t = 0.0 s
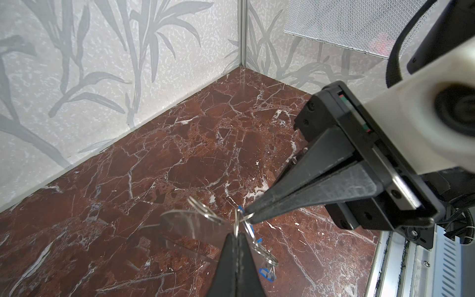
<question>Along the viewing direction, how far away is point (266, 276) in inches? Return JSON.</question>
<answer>{"result_in": 12.2}</answer>
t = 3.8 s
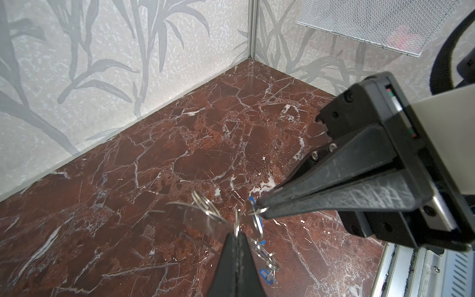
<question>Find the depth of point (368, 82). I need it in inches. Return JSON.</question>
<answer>{"result_in": 4.1}</answer>
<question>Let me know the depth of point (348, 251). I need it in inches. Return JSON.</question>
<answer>{"result_in": 13.3}</answer>
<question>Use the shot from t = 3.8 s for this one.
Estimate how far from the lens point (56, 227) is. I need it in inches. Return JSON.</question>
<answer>{"result_in": 14.5}</answer>
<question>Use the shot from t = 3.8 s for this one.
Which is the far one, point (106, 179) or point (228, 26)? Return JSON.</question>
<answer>{"result": "point (228, 26)"}</answer>
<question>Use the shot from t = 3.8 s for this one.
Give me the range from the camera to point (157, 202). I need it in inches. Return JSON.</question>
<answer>{"result_in": 15.7}</answer>
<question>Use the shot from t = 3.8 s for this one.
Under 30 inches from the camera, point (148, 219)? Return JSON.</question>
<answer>{"result": true}</answer>
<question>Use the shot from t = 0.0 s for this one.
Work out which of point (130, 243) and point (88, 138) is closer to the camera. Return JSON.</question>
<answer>{"result": "point (130, 243)"}</answer>
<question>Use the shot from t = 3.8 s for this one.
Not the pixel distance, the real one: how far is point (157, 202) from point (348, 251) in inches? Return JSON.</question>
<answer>{"result_in": 16.9}</answer>
